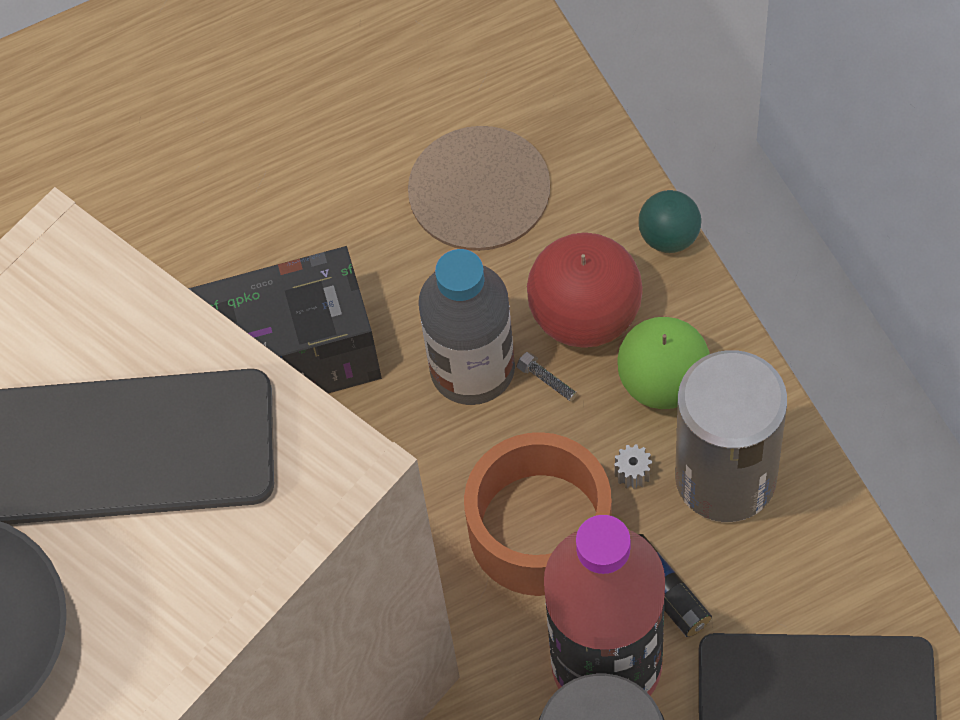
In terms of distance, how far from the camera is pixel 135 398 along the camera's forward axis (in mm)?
1201

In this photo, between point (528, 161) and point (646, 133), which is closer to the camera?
point (528, 161)

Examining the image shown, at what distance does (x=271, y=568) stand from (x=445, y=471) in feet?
1.276

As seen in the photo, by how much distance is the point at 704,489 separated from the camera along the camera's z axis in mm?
1473

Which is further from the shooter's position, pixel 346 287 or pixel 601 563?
pixel 346 287

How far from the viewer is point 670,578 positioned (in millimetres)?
1476

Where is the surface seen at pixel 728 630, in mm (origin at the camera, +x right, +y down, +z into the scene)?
(157, 171, 1480)

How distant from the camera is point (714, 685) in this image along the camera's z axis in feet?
4.775

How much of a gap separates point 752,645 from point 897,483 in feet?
2.657

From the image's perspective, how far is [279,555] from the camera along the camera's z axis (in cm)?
116.5

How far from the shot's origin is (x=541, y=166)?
1640mm

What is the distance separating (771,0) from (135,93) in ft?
2.437

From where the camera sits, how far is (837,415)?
2277mm

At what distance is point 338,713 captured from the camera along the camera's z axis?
1.322 metres

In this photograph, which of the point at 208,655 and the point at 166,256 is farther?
the point at 166,256

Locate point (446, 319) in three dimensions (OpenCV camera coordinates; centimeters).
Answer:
(-2.1, -2.5, 147.5)

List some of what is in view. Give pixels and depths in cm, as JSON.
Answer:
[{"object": "coaster", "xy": [479, 188], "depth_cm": 163.5}, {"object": "bottle", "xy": [467, 329], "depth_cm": 147.6}]

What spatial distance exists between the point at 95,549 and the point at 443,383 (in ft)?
1.373
